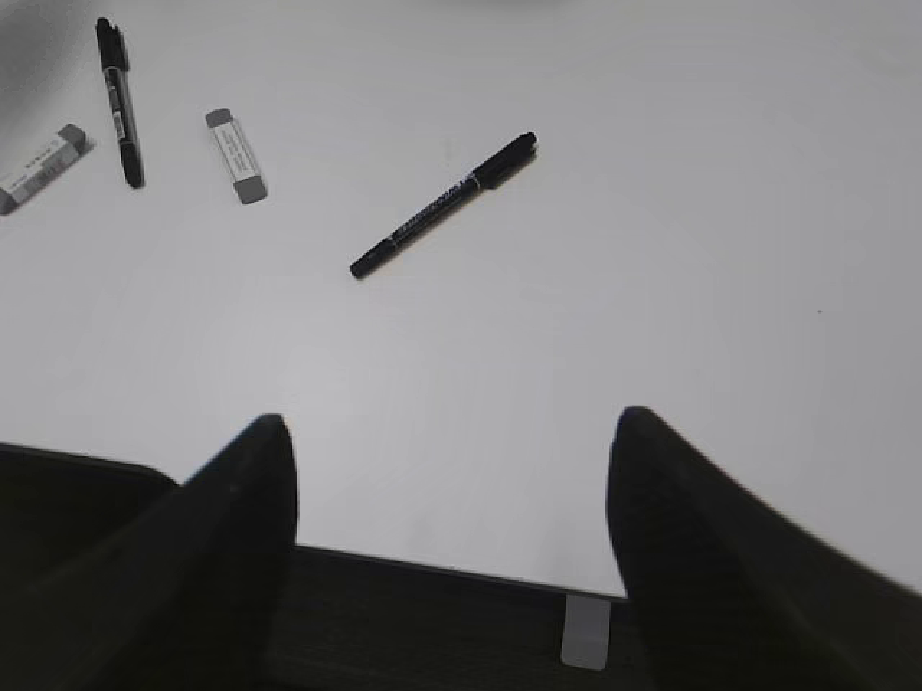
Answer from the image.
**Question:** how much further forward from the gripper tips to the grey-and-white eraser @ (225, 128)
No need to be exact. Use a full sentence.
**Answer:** Counting only the direction the gripper points, the grey-and-white eraser @ (225, 128) is ahead of the jaw tips by 33 cm.

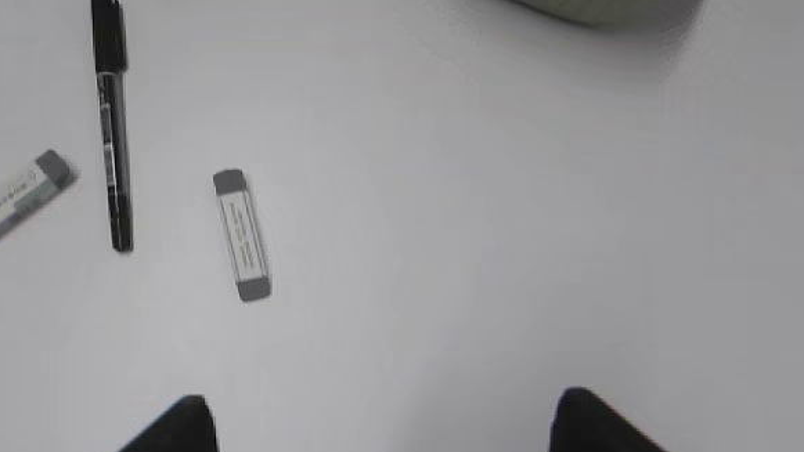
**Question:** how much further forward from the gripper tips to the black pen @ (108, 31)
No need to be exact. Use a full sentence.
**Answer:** Counting only the direction the gripper points, the black pen @ (108, 31) is ahead of the jaw tips by 28 cm.

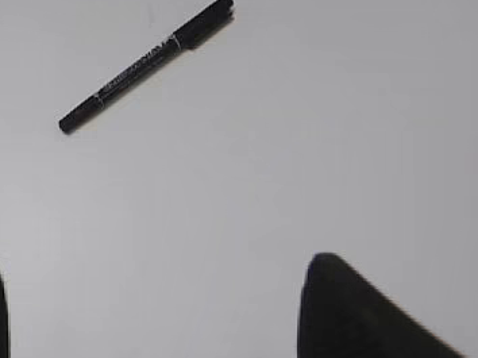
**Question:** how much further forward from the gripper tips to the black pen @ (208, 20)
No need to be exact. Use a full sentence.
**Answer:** Counting only the direction the gripper points, the black pen @ (208, 20) is ahead of the jaw tips by 31 cm.

